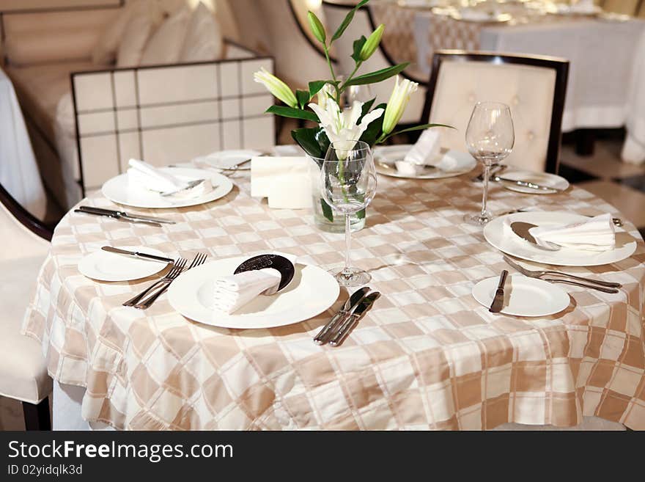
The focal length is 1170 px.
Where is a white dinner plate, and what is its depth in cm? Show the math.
Position in the image: (262, 307)
Endpoints: (168, 297), (336, 297)
Size in pixels = 336 - 168 = 168 px
Actual size: about 29.5 cm
Distance = focal length * actual size / size in pixels = 1170 * 29.5 / 168 = 205.4 cm
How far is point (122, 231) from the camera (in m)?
2.389
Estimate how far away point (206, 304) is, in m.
2.037
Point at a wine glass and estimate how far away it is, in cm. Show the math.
Position in the image: (348, 192)
Endpoints: (347, 141), (351, 285)
Size in pixels = sqrt((351 - 347)^2 + (285 - 141)^2) = 144 px
Actual size: about 25.8 cm
Distance = focal length * actual size / size in pixels = 1170 * 25.8 / 144 = 209.6 cm
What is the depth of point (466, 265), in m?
2.245
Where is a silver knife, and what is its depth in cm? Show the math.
Position in the image: (124, 215)
Endpoints: (78, 207), (176, 222)
Size in pixels = sqrt((176 - 78)^2 + (222 - 207)^2) = 99 px
Actual size: about 20.7 cm
Distance = focal length * actual size / size in pixels = 1170 * 20.7 / 99 = 244.6 cm
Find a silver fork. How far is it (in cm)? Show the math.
Position in the image: (559, 274)
Endpoints: (505, 260), (621, 287)
Size in pixels = sqrt((621 - 505)^2 + (287 - 260)^2) = 119 px
Actual size: about 22.1 cm
Distance = focal length * actual size / size in pixels = 1170 * 22.1 / 119 = 217.3 cm
